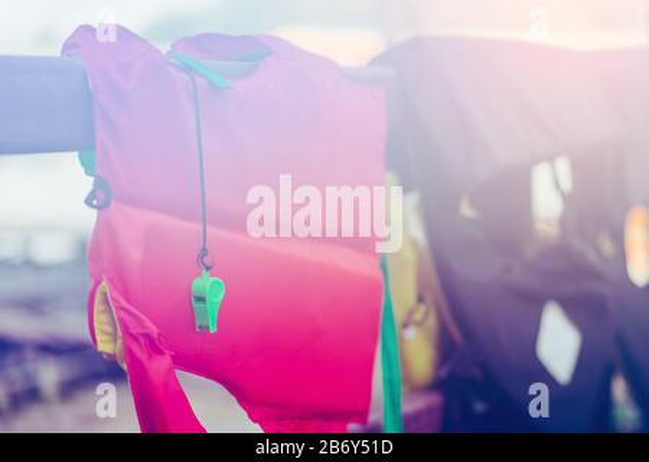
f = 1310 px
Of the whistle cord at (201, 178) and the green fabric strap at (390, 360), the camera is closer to the whistle cord.
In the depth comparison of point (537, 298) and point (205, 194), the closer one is point (205, 194).
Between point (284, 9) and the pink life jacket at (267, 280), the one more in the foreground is the pink life jacket at (267, 280).
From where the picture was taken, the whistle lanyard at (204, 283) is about 3.9 feet away.
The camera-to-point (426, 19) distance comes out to 6.8 feet.
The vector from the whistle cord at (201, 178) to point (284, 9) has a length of 2.4 feet.
